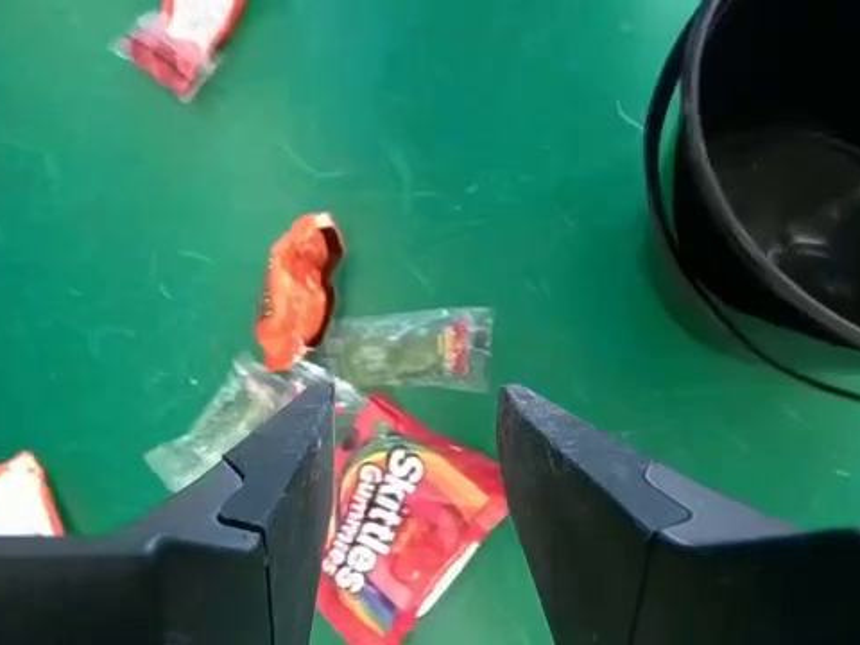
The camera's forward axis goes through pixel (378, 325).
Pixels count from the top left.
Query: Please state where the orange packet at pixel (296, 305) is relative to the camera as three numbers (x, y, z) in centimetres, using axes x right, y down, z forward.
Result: (-3.6, -0.6, 26.6)
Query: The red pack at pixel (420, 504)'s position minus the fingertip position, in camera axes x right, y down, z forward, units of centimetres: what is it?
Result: (0.8, 6.0, 13.7)
